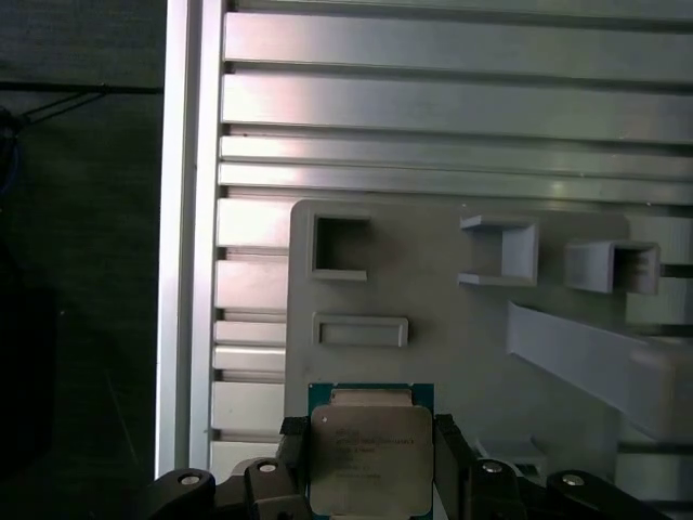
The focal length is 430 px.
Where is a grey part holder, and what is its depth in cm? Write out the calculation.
Location: (607, 265)
Opposite edges: (612, 292), (613, 241)
Apparent size = sqrt((613 - 612)**2 + (292 - 241)**2) = 51 px
True size ~ 2.8 cm
Distance from the camera = focal length * true size / apparent size = 430 * 2.8 / 51 = 23.6 cm
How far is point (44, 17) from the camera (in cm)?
111.8
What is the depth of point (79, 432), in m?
1.12
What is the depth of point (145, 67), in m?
1.11
